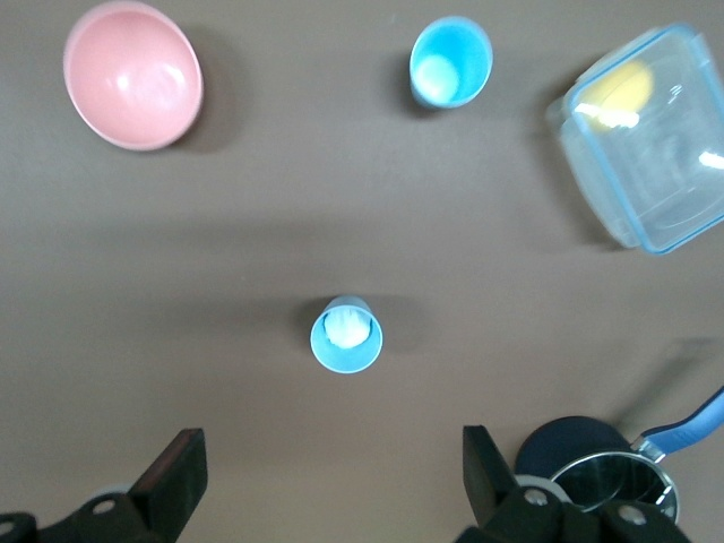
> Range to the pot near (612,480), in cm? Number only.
53.4
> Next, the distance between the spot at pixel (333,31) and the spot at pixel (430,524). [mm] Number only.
649
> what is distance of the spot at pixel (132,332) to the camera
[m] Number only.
0.549
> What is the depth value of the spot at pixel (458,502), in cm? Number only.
60.8
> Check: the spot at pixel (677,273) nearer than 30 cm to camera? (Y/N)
N
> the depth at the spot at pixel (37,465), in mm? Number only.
588
